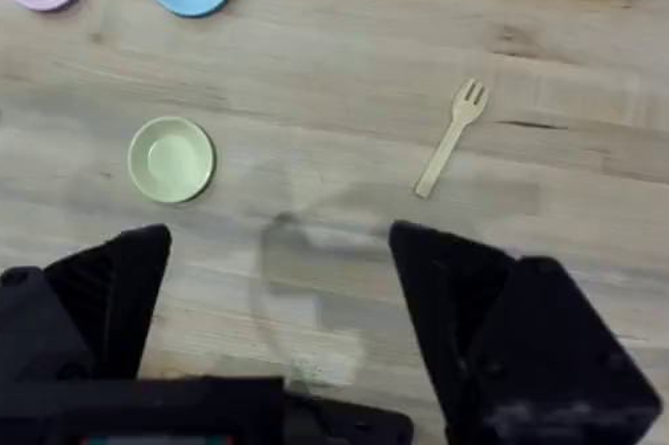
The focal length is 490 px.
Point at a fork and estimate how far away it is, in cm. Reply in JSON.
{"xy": [472, 94], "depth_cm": 43.2}
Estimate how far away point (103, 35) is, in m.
0.460
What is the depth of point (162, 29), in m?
0.456
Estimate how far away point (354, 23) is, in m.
0.442
